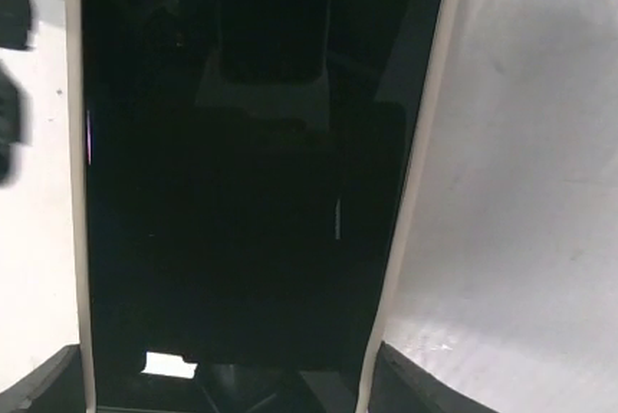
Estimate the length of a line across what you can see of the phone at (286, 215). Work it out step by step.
True size: about 7.5 cm
Opposite edges: (75, 215), (410, 215)
Size in the image = 410 - 75 = 335 px
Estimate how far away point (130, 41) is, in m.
0.112
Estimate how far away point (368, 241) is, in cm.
12.7
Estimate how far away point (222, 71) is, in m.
0.113
